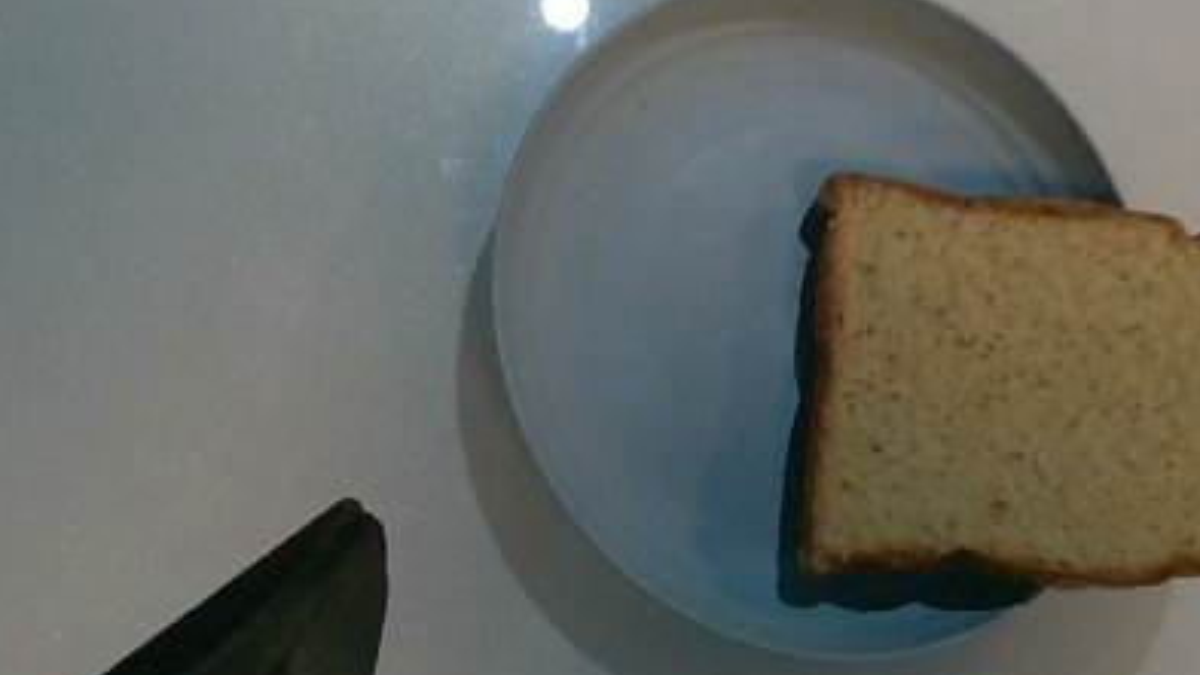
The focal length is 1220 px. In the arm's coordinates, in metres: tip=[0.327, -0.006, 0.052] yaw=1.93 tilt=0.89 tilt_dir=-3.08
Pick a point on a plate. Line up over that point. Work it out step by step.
Plate: pixel (648, 282)
Spot straight below the gripper: (465, 645)
Gap right in the image ≈ 0.040 m
Gap up in the image ≈ 0.100 m
Image right, in the arm's axes = (cos(yaw), sin(yaw)) = (cos(1.93), sin(1.93)) = (-0.352, 0.936)
Image up, in the arm's axes = (-sin(yaw), cos(yaw)) = (-0.936, -0.352)
Move = gap right × image right + gap up × image up = 0.040 × (-0.352, 0.936) + 0.100 × (-0.936, -0.352) = (-0.108, 0.002) m
Target = tip + move = (0.327, -0.006) + (-0.108, 0.002) = (0.219, -0.004) m
Length of the move = √((-0.108)² + 0.002²) = 0.108 m
Lined up before the move (within 0.02 m)? 0.108 ≥ 0.02, so no
